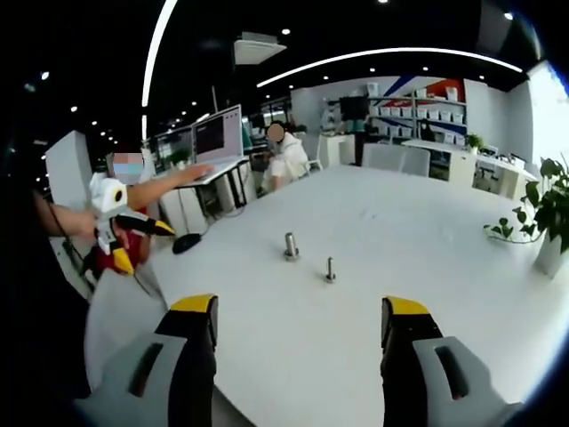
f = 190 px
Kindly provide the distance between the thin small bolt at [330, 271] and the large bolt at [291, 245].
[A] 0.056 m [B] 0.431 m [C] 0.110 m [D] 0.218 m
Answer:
C
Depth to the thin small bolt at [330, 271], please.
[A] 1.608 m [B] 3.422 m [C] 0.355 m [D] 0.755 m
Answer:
C
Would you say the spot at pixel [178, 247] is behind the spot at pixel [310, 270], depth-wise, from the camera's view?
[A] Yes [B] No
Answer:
A
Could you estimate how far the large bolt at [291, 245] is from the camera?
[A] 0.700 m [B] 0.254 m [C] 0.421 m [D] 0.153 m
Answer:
C
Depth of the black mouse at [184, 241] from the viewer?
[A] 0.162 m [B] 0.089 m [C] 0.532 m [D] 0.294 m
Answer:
C
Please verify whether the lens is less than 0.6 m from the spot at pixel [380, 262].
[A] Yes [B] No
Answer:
A
